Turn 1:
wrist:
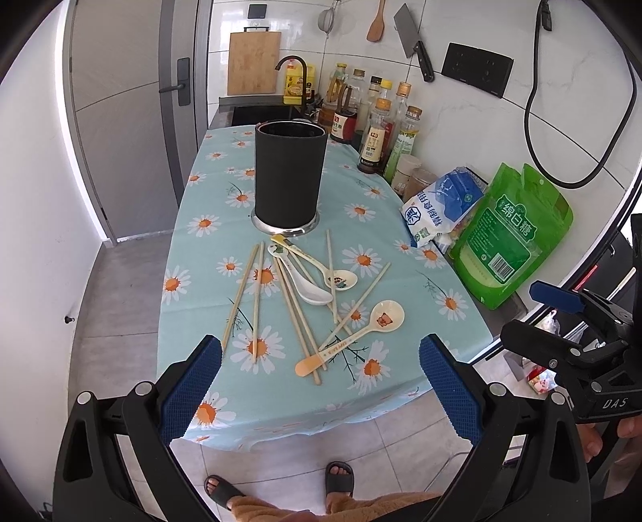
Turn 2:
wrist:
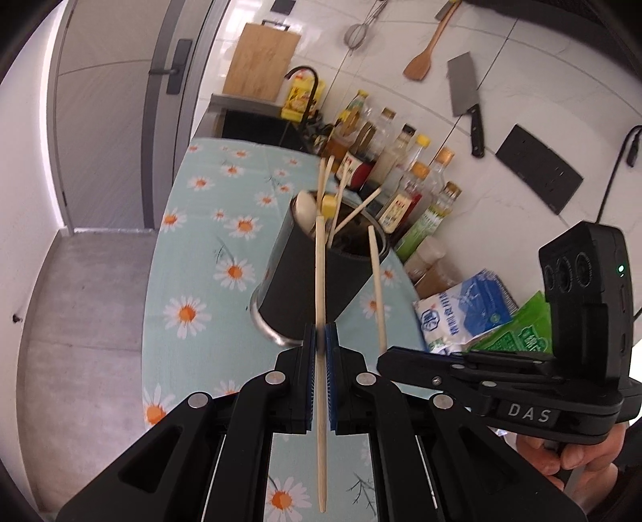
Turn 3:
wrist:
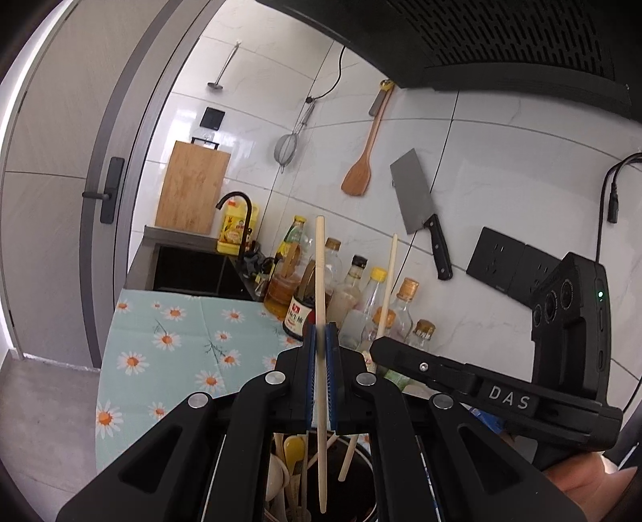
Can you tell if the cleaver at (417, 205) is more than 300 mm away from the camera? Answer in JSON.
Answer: {"estimate": true}
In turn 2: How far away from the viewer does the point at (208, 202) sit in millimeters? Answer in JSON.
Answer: {"estimate_mm": 427}
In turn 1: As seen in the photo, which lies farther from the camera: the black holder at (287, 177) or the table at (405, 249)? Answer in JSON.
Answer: {"estimate": "table"}
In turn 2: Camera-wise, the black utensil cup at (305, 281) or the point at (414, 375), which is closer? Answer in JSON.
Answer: {"estimate": "point at (414, 375)"}
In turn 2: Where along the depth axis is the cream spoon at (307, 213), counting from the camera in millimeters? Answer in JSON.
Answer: {"estimate_mm": 227}
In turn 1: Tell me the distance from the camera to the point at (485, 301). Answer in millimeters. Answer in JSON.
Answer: {"estimate_mm": 361}
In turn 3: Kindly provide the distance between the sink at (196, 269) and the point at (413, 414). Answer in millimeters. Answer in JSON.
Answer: {"estimate_mm": 1055}
